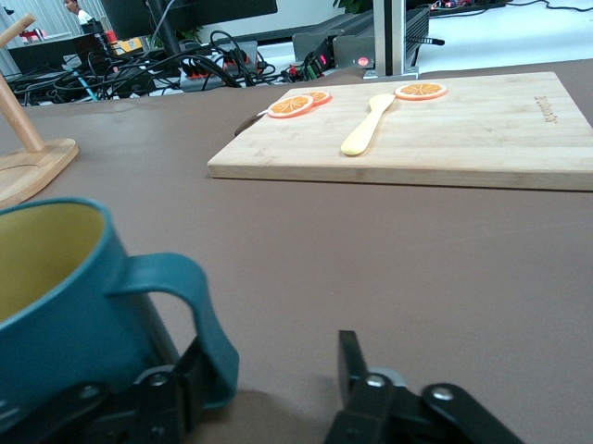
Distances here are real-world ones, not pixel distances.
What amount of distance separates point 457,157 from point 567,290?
13.2 cm

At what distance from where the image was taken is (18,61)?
96.0 centimetres

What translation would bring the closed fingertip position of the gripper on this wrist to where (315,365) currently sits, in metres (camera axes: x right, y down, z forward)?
(0.018, 0.005, 0.009)

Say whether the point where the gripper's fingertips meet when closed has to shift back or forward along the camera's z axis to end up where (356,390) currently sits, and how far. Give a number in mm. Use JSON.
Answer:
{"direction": "back", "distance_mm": 53}

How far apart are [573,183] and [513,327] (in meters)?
0.141

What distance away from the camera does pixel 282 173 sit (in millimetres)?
329

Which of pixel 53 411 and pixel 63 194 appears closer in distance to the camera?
pixel 53 411

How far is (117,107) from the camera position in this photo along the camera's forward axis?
68.6cm

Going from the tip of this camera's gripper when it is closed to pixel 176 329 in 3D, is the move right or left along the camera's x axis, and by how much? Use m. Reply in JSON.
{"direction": "left", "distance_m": 0.061}

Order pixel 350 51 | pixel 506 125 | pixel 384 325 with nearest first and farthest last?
1. pixel 384 325
2. pixel 506 125
3. pixel 350 51

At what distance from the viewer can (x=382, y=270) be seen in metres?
0.218

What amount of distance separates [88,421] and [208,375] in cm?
5.0

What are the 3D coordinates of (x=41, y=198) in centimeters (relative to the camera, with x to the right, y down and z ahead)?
(-28.5, -3.0, 39.2)

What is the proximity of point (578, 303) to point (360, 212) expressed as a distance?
0.141m

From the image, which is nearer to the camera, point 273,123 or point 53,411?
point 53,411

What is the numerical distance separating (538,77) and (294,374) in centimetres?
42.7

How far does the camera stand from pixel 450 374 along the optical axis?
159 mm

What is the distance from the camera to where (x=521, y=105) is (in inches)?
13.55

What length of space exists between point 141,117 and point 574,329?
0.629m

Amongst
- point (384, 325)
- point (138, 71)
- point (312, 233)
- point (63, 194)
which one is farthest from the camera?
point (138, 71)

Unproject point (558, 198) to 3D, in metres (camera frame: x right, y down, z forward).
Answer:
(0.179, -0.019, 0.246)

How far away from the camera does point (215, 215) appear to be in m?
0.303

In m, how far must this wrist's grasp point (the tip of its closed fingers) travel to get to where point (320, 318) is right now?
0.040

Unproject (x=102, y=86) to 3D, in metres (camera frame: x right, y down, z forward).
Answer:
(-0.440, -0.312, 0.795)

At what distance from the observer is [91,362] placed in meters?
0.107

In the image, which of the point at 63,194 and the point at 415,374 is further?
the point at 63,194

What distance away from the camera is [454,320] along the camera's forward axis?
18.1cm
